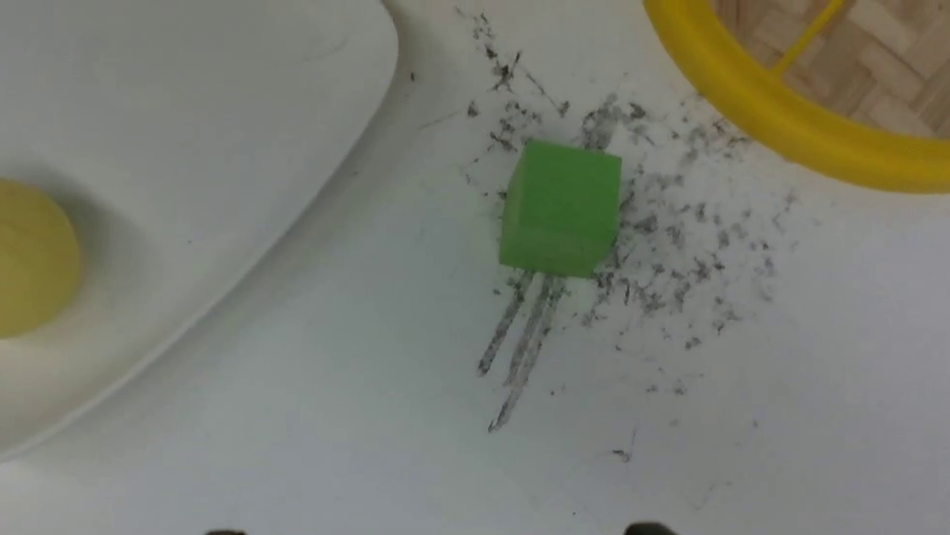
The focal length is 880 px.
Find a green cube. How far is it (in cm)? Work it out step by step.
Pixel: (562, 205)
Edge pixels: (551, 273), (573, 147)
Size in pixels = √((573 - 551)² + (273 - 147)²) = 128 px
Physical size ≈ 4.6 cm
Depth = focal length × physical size / size in pixels = 880 × 4.6 / 128 = 31.6 cm
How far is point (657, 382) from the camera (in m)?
0.330
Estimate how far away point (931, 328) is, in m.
0.347
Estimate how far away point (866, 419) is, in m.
0.334
